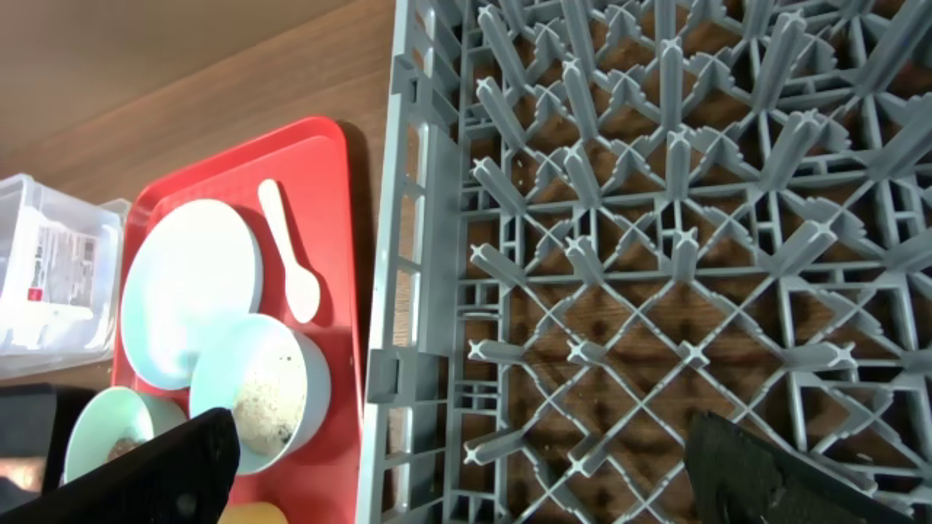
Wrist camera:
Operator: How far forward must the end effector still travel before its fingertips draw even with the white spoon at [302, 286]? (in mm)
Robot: Roughly 288mm ahead of the tips.
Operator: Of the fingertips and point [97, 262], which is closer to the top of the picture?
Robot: Point [97, 262] is nearer the top of the picture than the fingertips.
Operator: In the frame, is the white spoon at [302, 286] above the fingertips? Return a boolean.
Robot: True.
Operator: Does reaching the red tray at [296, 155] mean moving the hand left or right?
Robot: Pretty sure it's left.
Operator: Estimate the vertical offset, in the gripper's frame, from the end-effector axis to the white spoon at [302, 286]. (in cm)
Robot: Move 11.7cm down.
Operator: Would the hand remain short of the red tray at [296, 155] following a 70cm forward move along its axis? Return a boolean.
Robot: False
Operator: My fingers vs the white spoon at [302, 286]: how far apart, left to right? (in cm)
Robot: It comes to 13.9cm to the left.
